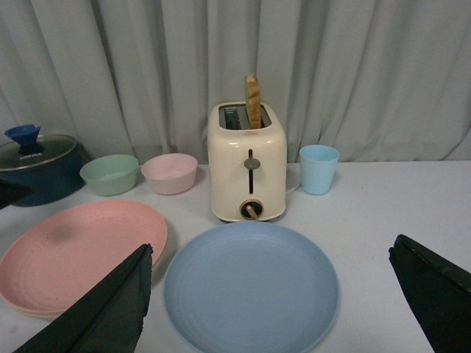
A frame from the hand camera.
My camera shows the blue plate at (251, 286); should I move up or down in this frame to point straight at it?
Down.
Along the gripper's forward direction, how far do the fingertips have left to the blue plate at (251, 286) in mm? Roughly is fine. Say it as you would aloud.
One hundred ninety-seven millimetres.
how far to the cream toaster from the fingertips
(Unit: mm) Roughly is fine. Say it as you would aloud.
Three hundred fifty millimetres.
